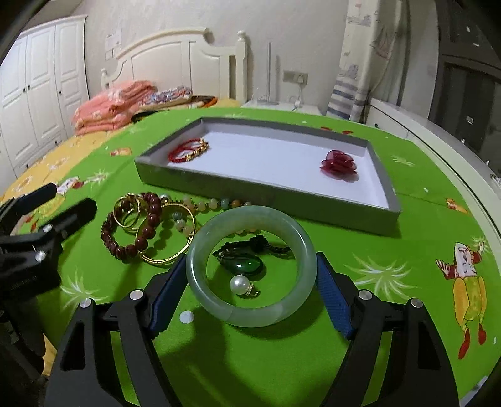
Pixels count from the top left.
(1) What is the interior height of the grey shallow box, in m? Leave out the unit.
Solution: 0.03
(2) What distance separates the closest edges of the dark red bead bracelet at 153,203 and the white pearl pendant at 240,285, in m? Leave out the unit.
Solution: 0.07
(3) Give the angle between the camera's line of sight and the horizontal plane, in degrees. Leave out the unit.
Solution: 42
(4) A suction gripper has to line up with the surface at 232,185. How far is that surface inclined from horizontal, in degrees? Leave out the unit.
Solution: 89
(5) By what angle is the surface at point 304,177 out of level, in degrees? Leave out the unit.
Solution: 1
